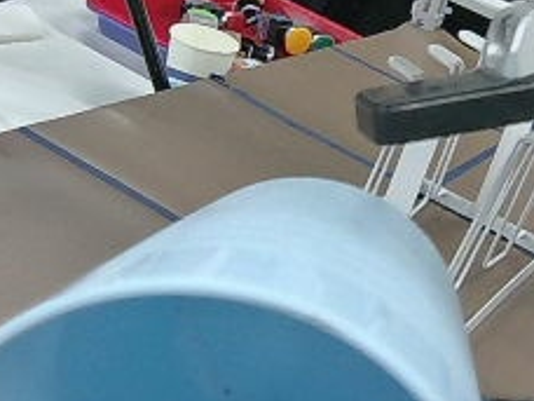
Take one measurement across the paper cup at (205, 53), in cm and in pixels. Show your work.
True size ≈ 6.3 cm
Edges: (170, 43), (231, 61)
Apparent size = √((231 − 170)² + (61 − 43)²) = 64 px
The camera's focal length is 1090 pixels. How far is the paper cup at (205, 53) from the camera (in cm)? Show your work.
Distance = focal length × true size ÷ apparent size = 1090 × 6.3 ÷ 64 = 107.3 cm
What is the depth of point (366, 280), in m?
0.15
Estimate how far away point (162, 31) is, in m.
1.33
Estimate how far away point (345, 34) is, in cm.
144.3
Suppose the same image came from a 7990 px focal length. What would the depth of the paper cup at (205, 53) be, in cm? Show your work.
Distance = focal length × true size ÷ apparent size = 7990 × 6.3 ÷ 64 = 786.5 cm
